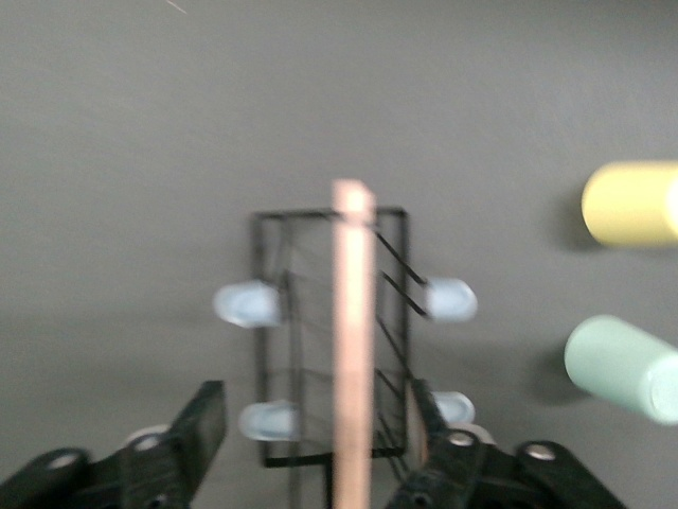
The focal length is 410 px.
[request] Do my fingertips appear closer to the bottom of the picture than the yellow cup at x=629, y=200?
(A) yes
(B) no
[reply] (A) yes
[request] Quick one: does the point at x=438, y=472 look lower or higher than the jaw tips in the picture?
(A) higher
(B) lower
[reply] (B) lower
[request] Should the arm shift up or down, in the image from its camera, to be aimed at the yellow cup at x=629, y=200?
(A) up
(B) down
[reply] (A) up
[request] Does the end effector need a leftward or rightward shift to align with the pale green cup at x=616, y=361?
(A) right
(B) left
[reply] (A) right
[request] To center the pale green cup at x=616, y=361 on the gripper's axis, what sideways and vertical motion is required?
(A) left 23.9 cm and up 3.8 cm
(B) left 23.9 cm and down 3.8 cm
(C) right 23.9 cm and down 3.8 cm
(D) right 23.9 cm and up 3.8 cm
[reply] (C) right 23.9 cm and down 3.8 cm
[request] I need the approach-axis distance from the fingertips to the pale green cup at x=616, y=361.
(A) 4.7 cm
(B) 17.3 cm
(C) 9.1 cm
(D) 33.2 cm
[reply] (B) 17.3 cm
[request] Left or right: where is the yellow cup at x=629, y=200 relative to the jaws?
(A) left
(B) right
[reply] (B) right
